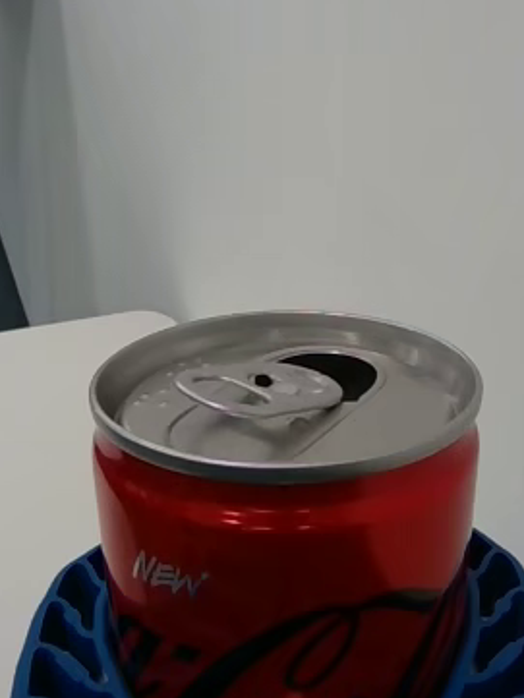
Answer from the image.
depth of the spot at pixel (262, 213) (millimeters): 583
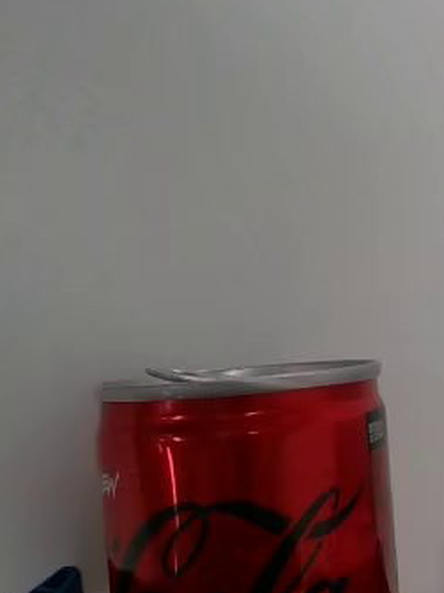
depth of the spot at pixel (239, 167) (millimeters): 160
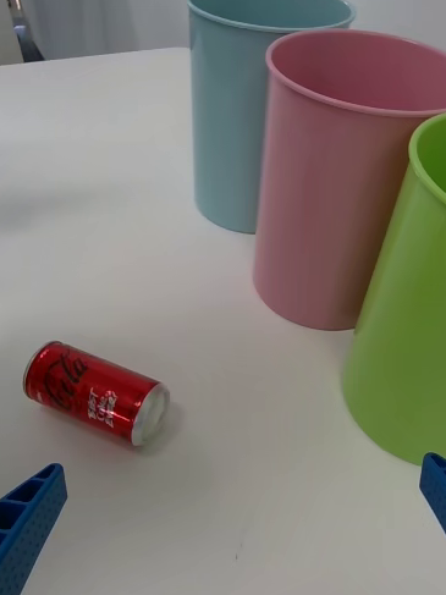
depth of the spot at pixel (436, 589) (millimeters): 305
